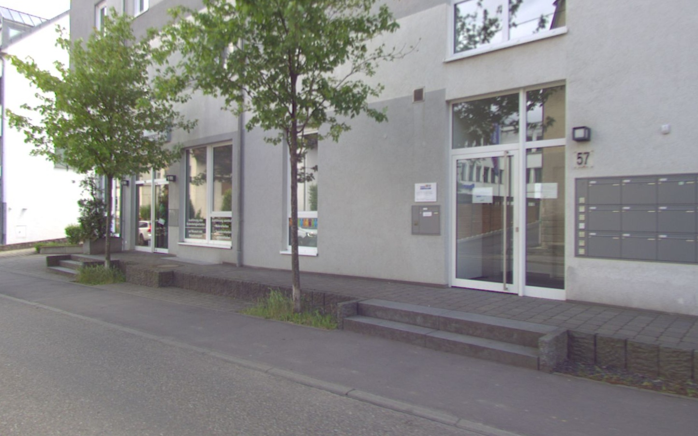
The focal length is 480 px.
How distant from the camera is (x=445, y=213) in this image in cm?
795

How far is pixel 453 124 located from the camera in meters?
8.01

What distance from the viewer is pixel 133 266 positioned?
11579 millimetres

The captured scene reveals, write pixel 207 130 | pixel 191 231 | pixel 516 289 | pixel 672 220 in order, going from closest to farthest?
pixel 672 220
pixel 516 289
pixel 207 130
pixel 191 231

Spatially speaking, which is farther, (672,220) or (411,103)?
(411,103)

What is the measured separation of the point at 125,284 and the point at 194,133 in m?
4.27

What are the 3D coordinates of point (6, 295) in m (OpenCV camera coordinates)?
(-7.30, 1.60, 9.65)

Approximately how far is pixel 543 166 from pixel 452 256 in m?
3.17

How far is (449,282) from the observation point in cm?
795

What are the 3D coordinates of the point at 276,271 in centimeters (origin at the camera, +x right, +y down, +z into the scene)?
(-157, 113, 1029)

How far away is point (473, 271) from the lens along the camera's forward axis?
28.2 ft

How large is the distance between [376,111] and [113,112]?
6586 millimetres

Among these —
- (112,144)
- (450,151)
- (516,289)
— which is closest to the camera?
(516,289)

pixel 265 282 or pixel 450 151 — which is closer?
pixel 450 151

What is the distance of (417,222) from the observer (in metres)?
8.25

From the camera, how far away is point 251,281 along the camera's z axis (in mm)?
8883

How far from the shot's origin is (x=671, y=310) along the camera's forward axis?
6.06 m

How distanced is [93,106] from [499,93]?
28.6 ft

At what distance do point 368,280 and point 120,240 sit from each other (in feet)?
30.2

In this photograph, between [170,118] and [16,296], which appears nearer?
[16,296]

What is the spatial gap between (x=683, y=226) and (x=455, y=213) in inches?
115

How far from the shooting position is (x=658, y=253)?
619cm

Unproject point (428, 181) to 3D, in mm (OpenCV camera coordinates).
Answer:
(1298, -599, 8130)
